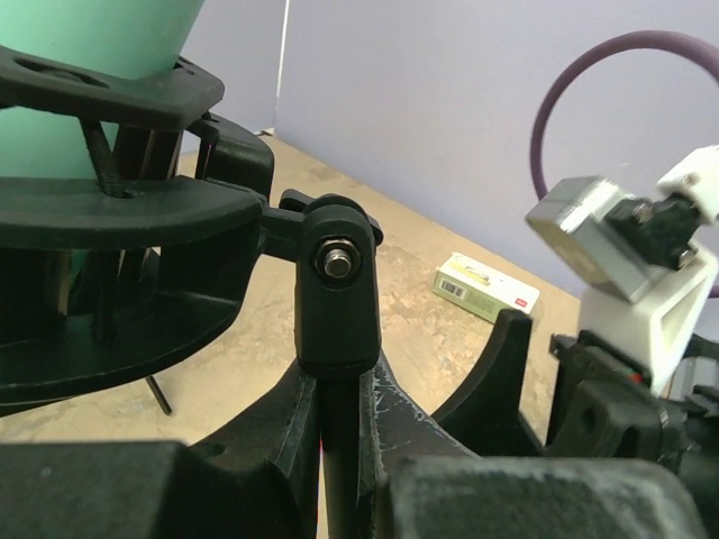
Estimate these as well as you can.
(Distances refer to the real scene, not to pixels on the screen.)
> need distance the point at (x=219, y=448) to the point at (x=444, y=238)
Best guess: 63.2cm.
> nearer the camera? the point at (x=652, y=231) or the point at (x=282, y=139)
That would be the point at (x=652, y=231).
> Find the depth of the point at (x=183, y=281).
10.4cm, roughly.
